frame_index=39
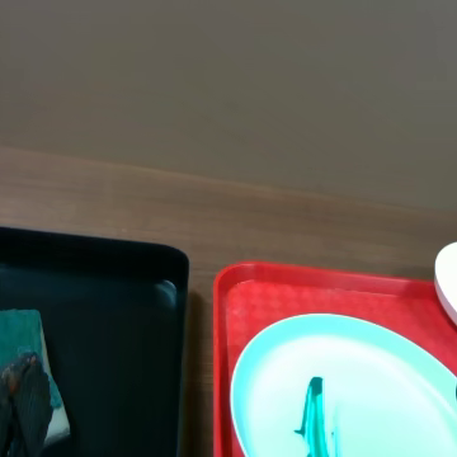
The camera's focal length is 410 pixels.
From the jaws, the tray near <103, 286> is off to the left as seen in the photo.
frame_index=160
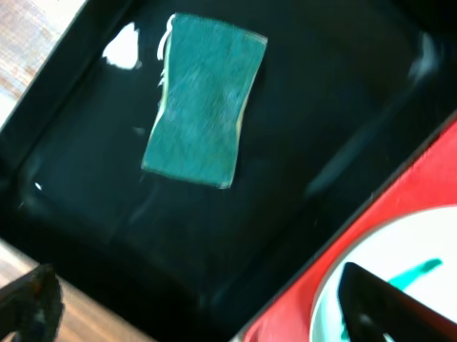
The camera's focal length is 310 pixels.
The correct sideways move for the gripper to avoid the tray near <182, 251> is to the right.
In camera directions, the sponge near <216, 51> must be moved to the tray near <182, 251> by 0.9 inches to the left, 4.9 inches down and 2.3 inches forward.
